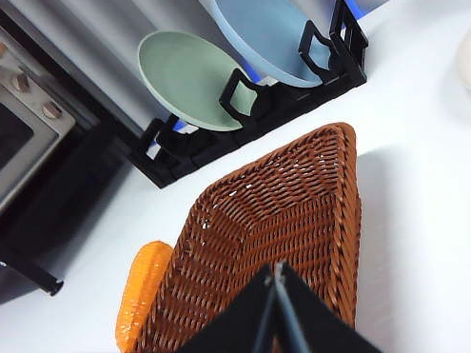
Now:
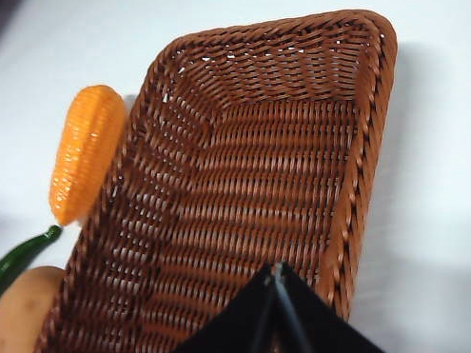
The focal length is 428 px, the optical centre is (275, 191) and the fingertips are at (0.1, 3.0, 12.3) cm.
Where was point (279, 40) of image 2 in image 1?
[279, 161]
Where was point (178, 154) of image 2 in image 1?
[216, 265]
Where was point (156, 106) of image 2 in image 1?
[197, 231]
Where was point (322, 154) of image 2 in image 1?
[321, 231]
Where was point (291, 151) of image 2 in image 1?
[303, 235]
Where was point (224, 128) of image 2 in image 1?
[251, 240]
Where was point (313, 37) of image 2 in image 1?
[301, 151]
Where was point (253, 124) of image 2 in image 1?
[273, 229]
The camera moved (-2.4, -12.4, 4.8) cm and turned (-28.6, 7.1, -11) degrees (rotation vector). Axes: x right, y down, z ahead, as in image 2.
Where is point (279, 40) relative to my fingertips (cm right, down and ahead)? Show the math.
In image 1: (279, 161)
Lens distortion: small
Without the rotation = (279, 161) rotated by (28.6, -7.1, 11) degrees = (251, -87)
Disparity in y = -87 − 40 = -127 px
Pixels from centre = -87 − 191 = -278 px
Depth = (focal length × move down − pixels from centre × move ahead) ÷ disparity = (428 × (-12.4) − (-278) × 4.8) ÷ (-127) = (-5307.2 − (-1334.4)) ÷ (-127) = -3972.8 ÷ (-127) = 31.3 cm
Right of the camera = (x − centre x) × depth ÷ focal length = (279 − 275) × 31.3 ÷ 428 = 0.3 cm
Down from the camera = (y − centre y) × depth ÷ focal length = (40 − 191) × 31.3 ÷ 428 = -11.0 cm
From the fingertips = (right, down, depth) − fingertips = (0.3, -11.0, 31.3) − (0.1, 3.0, 12.3) = (0.2, -14.0, 19.0) cm
If I closed now, would that point be between the fingertips? no
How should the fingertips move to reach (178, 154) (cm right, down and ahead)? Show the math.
In image 1: (216, 265)
Lens distortion: small
Without the rotation = (216, 265) rotated by (28.6, -7.1, 11) degrees = (163, 26)
Disparity in y = 26 − 154 = -128 px
Pixels from centre = 26 − 191 = -165 px
Depth = (focal length × move down − pixels from centre × move ahead) ÷ disparity = (428 × (-12.4) − (-165) × 4.8) ÷ (-128) = (-5307.2 − (-792)) ÷ (-128) = -4515.2 ÷ (-128) = 35.3 cm
Right of the camera = (x − centre x) × depth ÷ focal length = (178 − 275) × 35.3 ÷ 428 = -8.0 cm
Down from the camera = (y − centre y) × depth ÷ focal length = (154 − 191) × 35.3 ÷ 428 = -3.1 cm
From the fingertips = (right, down, depth) − fingertips = (-8.0, -3.1, 35.3) − (0.1, 3.0, 12.3) = (-8.1, -6.1, 23.0) cm
If I closed now, would that point be between the fingertips? no
